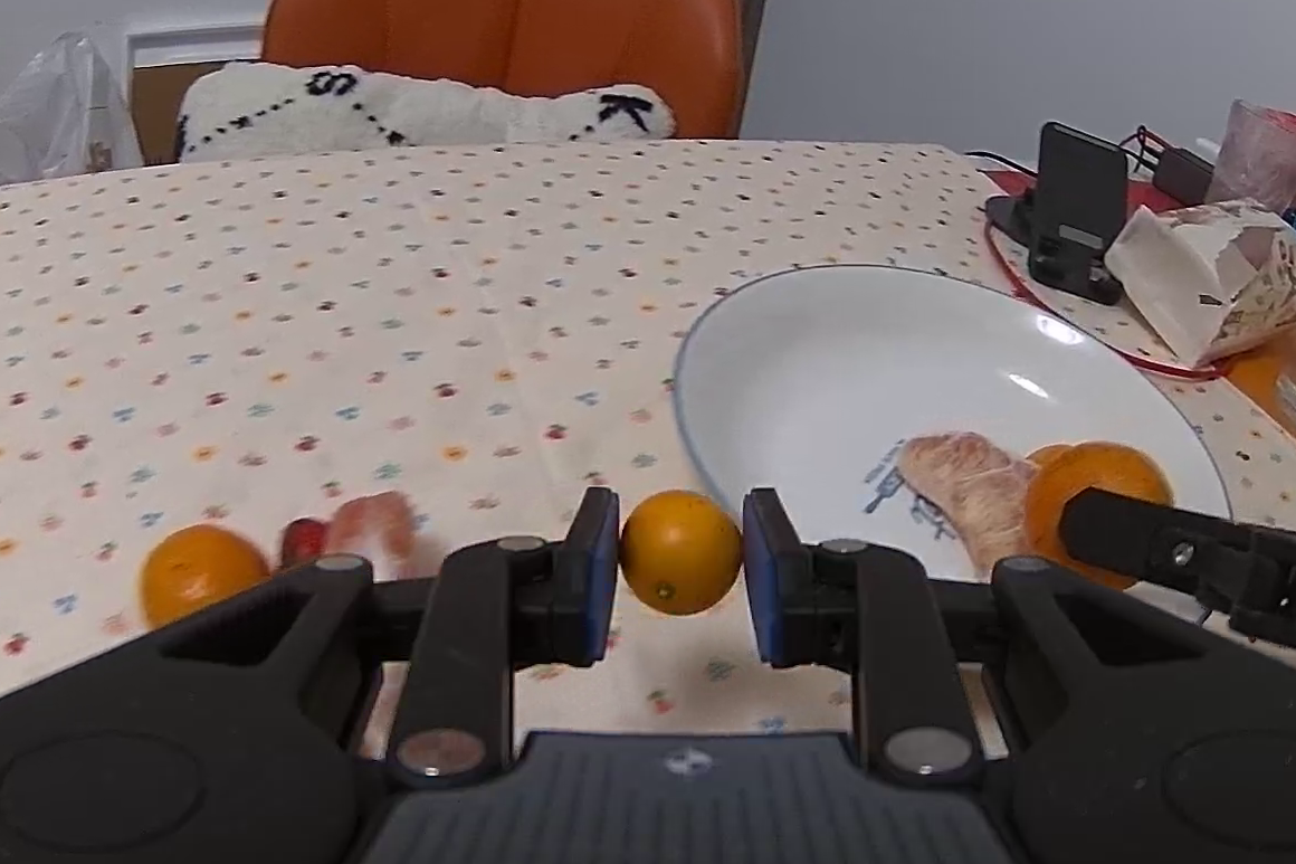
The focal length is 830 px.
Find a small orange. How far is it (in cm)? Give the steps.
Pixel: (682, 549)
Edge pixels: (680, 491), (680, 616)
Span in the image = 616 - 491 = 125 px
Actual span ≈ 2.3 cm
Depth = focal length × actual span / span in the image = 830 × 2.3 / 125 = 15.3 cm
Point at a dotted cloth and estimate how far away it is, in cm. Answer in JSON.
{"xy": [246, 325], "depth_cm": 31.5}
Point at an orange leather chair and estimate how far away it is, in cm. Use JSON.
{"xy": [515, 1], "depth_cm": 79.9}
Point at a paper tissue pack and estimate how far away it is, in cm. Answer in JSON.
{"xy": [1213, 279], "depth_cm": 38.6}
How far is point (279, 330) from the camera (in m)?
0.316
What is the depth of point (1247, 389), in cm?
40.8
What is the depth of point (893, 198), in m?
0.532
